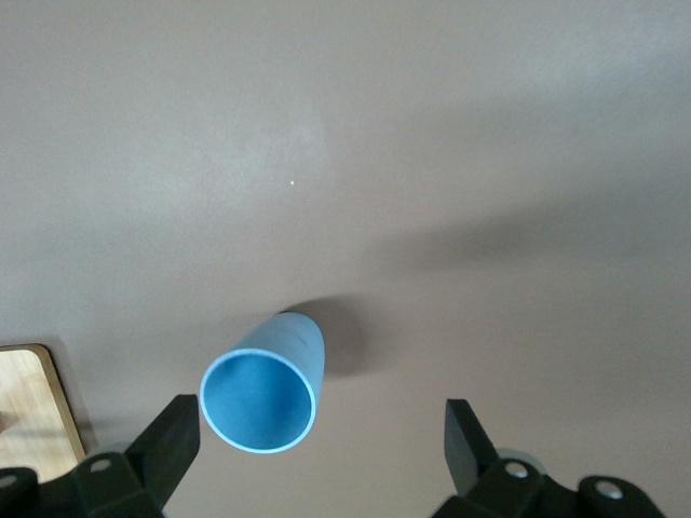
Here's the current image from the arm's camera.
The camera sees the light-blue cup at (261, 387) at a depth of 351 millimeters.
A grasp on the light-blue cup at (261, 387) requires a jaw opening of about 102 millimeters.
